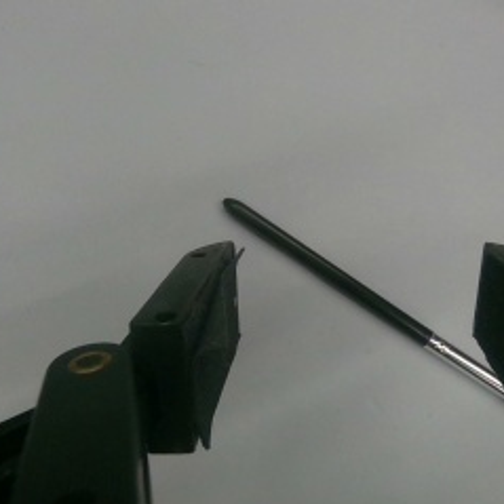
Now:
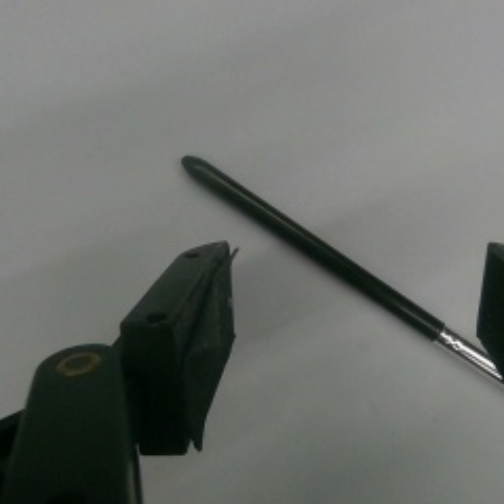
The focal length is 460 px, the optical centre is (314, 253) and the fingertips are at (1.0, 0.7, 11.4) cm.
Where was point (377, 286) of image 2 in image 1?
[374, 297]
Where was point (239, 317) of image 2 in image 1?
[245, 321]
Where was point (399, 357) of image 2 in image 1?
[395, 360]
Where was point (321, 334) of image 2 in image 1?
[326, 340]
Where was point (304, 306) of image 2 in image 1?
[310, 318]
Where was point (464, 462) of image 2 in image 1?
[459, 456]
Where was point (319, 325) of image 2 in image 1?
[324, 333]
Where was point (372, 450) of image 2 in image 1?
[373, 444]
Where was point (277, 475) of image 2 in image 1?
[280, 472]
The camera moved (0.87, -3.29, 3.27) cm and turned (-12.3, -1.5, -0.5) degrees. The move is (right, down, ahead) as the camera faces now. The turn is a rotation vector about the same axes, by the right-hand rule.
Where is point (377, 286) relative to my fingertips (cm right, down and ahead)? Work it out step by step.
Same point in image 1: (374, 297)
Lens distortion: small
Without the rotation = (374, 297) rotated by (12.3, 1.5, 0.5) degrees = (387, 198)
Shift in y = 198 - 286 = -88 px
Pixels from centre = 198 - 253 = -55 px
Depth = (focal length * move down - pixels from centre * move ahead) / shift = (460 * (-3.29) - (-55) * 3.27) / (-88) = (-1513.4 - (-179.85)) / (-88) = -1333.55 / (-88) = 15.2 cm
Right of the camera = (x - centre x) * depth / focal length = (377 - 314) * 15.2 / 460 = 2.1 cm
Down from the camera = (y - centre y) * depth / focal length = (286 - 253) * 15.2 / 460 = 1.1 cm
From the fingertips = (right, down, depth) - fingertips = (2.1, 1.1, 15.2) - (1.0, 0.7, 11.4) = (1.1, 0.4, 3.8) cm
Between the fingers? no
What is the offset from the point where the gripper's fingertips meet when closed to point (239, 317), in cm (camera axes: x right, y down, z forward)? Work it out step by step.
Same point in image 1: (245, 321)
Lens distortion: small
Without the rotation = (245, 321) rotated by (12.3, 1.5, 0.5) degrees = (258, 221)
Shift in y = 221 - 317 = -96 px
Pixels from centre = 221 - 253 = -32 px
Depth = (focal length * move down - pixels from centre * move ahead) / shift = (460 * (-3.29) - (-32) * 3.27) / (-96) = (-1513.4 - (-104.64)) / (-96) = -1408.76 / (-96) = 14.7 cm
Right of the camera = (x - centre x) * depth / focal length = (239 - 314) * 14.7 / 460 = -2.4 cm
Down from the camera = (y - centre y) * depth / focal length = (317 - 253) * 14.7 / 460 = 2.0 cm
From the fingertips = (right, down, depth) - fingertips = (-2.4, 2.0, 14.7) - (1.0, 0.7, 11.4) = (-3.4, 1.3, 3.3) cm
Between the fingers? no
